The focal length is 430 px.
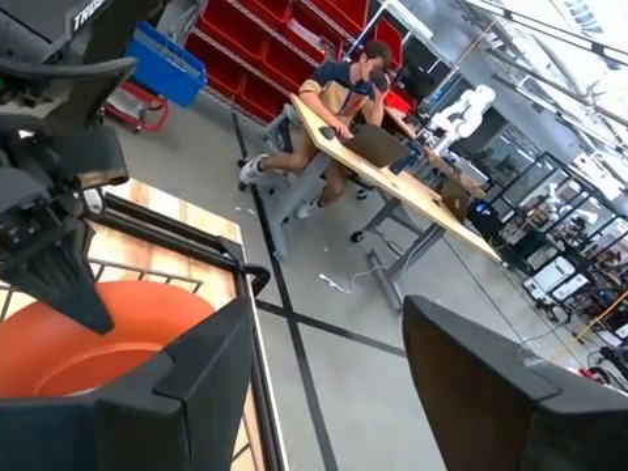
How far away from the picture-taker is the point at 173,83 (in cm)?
249.0

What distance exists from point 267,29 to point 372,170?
1.74 meters

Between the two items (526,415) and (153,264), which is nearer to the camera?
(526,415)

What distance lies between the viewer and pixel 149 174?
246.2 cm

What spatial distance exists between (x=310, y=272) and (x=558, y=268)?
12.668 ft

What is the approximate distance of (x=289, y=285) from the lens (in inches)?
100.72

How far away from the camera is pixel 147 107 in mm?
2657

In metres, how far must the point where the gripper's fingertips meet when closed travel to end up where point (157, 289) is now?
0.25

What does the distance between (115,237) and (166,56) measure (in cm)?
213.6

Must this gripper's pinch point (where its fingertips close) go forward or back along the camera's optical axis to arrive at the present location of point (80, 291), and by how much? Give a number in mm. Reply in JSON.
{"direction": "forward", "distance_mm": 162}

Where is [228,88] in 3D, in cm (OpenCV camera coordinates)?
(-75.3, -128.3, 363.8)

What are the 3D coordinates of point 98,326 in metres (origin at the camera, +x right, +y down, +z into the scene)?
(-0.148, 0.062, 0.278)

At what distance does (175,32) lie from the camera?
10.776 feet

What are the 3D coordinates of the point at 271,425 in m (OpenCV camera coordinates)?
(-0.064, 0.281, 0.615)

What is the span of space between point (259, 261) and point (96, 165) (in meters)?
2.29

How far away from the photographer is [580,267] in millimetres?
5182

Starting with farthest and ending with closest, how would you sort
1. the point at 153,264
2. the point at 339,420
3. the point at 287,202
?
the point at 287,202
the point at 339,420
the point at 153,264

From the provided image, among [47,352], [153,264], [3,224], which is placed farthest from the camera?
[153,264]

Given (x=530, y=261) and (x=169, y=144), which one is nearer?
(x=169, y=144)

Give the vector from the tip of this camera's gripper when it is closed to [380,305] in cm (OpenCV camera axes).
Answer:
(47.8, 49.9, 305.2)

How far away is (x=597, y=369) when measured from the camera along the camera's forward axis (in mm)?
2309

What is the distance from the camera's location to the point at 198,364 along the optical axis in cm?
6.7

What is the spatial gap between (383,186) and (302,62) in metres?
1.79

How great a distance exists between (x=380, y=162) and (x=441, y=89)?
9.381 ft

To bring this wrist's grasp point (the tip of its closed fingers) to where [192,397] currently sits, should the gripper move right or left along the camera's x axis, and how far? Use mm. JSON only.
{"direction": "left", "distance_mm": 21}

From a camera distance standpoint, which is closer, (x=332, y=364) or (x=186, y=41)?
(x=332, y=364)

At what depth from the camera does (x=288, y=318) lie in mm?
2306
